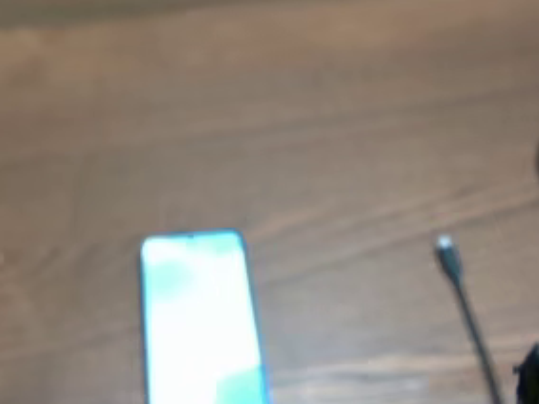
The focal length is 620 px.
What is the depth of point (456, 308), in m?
0.428
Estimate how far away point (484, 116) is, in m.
0.534
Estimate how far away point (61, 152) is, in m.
0.515
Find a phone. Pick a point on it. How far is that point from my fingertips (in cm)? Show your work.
Where the fingertips would meet: pixel (181, 378), depth ≈ 9.5 cm
Phone: pixel (209, 395), depth ≈ 38.9 cm
Ahead = object depth − fingertip depth = 38.9 − 9.5 = 29.4 cm
Right of the fingertips ≈ 1.5 cm
Down from the fingertips ≈ 11.5 cm
Straight-line distance = √(ahead² + right² + down²) = √(29.4² + 1.5² + 11.5²) = 31.6 cm
